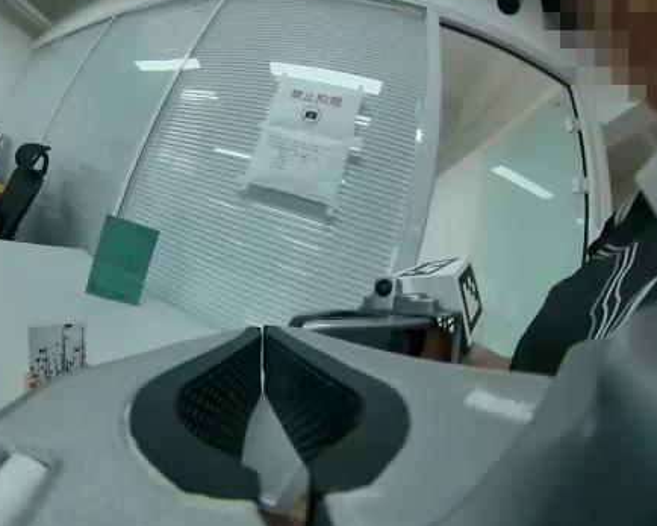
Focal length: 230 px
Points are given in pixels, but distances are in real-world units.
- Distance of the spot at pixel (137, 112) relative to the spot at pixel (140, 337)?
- approximately 102.6cm
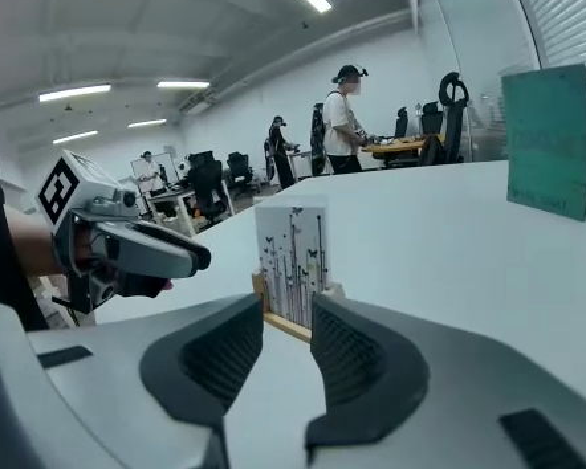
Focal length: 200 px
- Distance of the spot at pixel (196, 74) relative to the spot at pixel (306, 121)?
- approximately 341.4cm
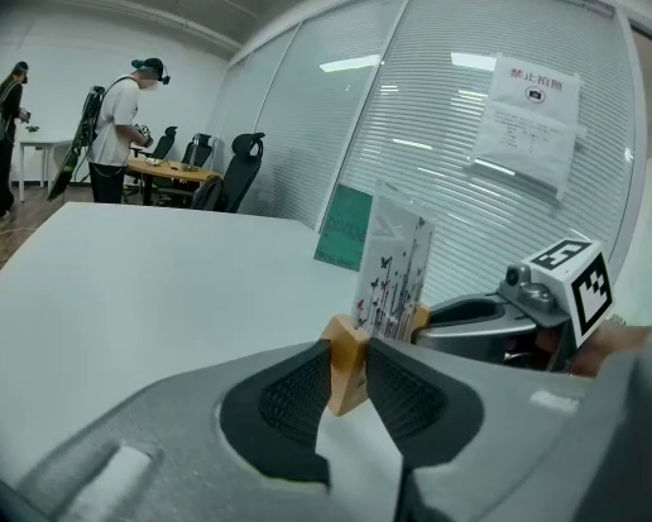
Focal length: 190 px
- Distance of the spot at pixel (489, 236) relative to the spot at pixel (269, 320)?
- approximately 65.1cm
